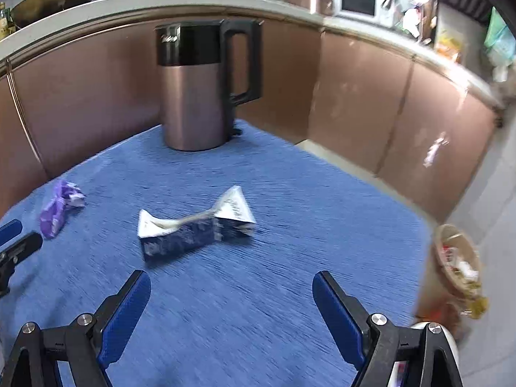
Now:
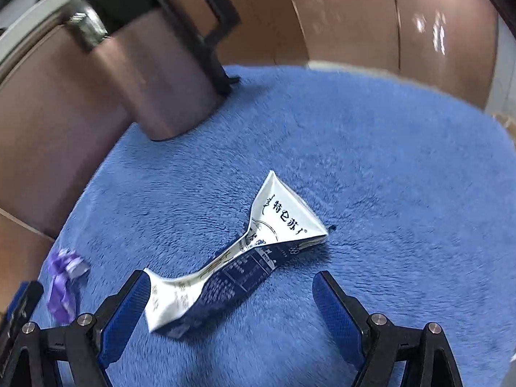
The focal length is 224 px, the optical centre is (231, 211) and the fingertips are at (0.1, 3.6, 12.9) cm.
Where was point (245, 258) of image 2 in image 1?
[206, 222]
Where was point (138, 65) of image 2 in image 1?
[185, 92]
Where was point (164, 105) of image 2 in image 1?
[188, 126]
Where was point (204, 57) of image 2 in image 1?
[227, 108]
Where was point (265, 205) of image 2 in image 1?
[226, 201]
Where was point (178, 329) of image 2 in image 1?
[152, 245]
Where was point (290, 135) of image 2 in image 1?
[256, 179]
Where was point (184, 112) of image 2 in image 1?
[197, 137]
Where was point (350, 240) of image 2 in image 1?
[266, 241]
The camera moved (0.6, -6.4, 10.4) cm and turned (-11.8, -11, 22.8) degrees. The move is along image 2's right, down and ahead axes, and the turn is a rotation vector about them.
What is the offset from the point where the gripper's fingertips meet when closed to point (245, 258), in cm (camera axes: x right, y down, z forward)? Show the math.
Match in image 1: (206, 222)
Lens distortion: small
With the camera's turn undone = (206, 222) rotated by (11.8, 11, -22.8) degrees = (245, 177)
Parallax in y = 177 − 258 = -81 px
Pixels from centre = 177 − 211 = -34 px
Depth = (focal length × move down − pixels from centre × move ahead) / parallax = (224 × (-6.4) − (-34) × 10.4) / (-81) = (-1433.6 − (-353.6)) / (-81) = -1080 / (-81) = 13.3 cm
Right of the camera = (x − centre x) × depth / focal length = (245 − 231) × 13.3 / 224 = 0.8 cm
Down from the camera = (y − centre y) × depth / focal length = (258 − 211) × 13.3 / 224 = 2.8 cm
From the fingertips = (right, down, depth) − fingertips = (0.8, 2.8, 13.3) − (0.1, 3.6, 12.9) = (0.7, -0.8, 0.4) cm
Would the fingertips close on that exact spot? maybe
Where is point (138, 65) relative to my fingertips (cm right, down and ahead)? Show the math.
Match in image 1: (185, 92)
Lens distortion: too large to triangulate
Depth ≈ 18.9 cm
Right of the camera ≈ -10.2 cm
Down from the camera ≈ -15.8 cm
From the fingertips = (right, down, depth) − fingertips = (-10.2, -15.8, 18.9) − (0.1, 3.6, 12.9) = (-10.3, -19.4, 6.0) cm
Would the fingertips close on that exact spot? no
